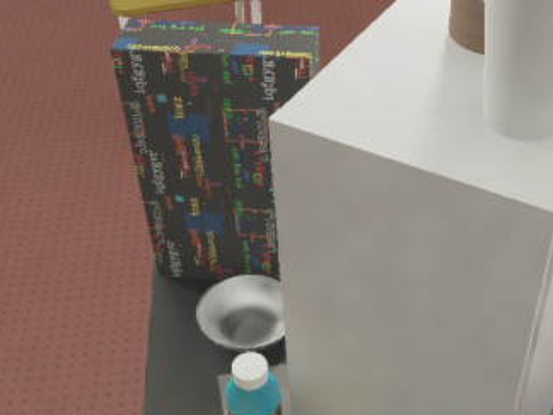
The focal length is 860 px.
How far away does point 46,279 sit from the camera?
230.6cm

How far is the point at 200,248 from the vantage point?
929 millimetres

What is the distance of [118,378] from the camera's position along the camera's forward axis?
2033 mm

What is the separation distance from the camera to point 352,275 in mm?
616

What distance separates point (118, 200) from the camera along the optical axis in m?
2.54

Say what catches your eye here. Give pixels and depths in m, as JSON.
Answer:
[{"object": "cup", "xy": [541, 23], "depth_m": 0.476}, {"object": "bottle", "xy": [255, 403], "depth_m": 0.723}]

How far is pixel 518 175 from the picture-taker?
0.51 metres
